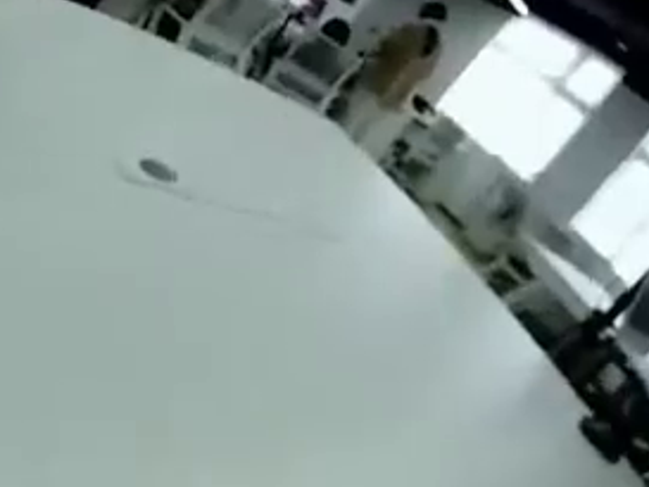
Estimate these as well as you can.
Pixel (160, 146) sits 0.530 m from the camera.
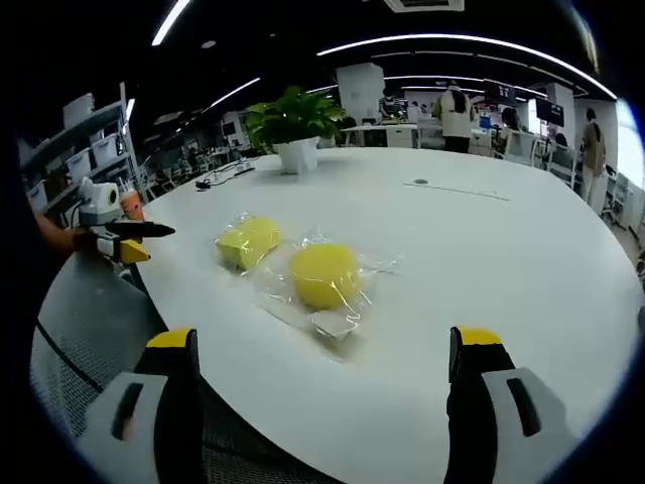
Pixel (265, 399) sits 0.141 m from the camera.
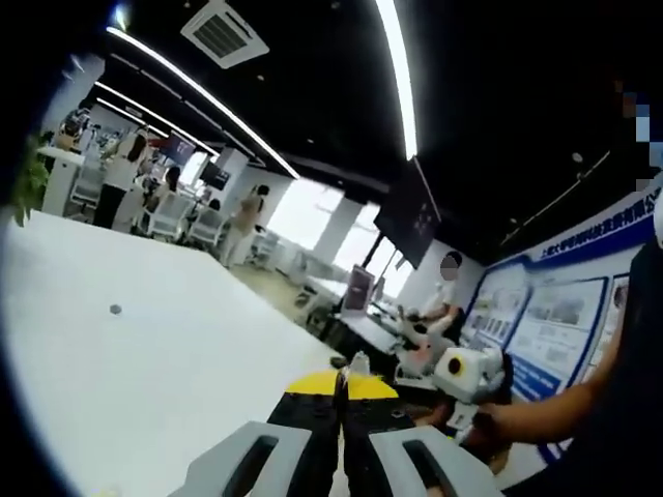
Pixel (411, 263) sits 1.176 m from the camera.
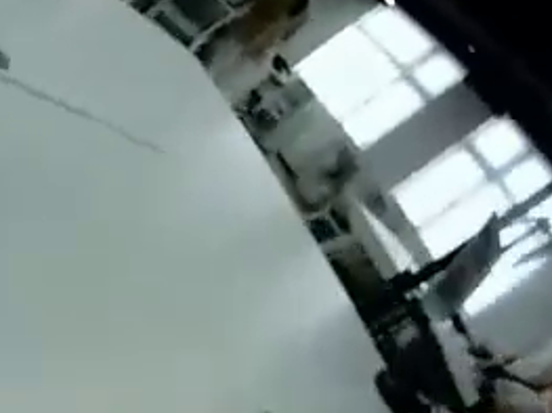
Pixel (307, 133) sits 5.143 m from the camera.
